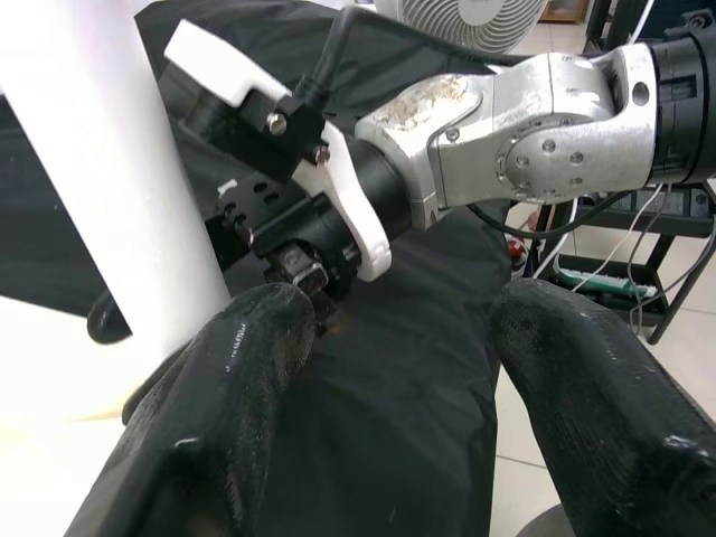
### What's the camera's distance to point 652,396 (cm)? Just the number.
5.9

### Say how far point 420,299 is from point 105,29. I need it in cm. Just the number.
21.9

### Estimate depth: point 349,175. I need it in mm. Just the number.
179

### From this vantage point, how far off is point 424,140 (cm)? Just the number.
19.4

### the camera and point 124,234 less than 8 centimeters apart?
No

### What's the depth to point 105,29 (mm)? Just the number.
131

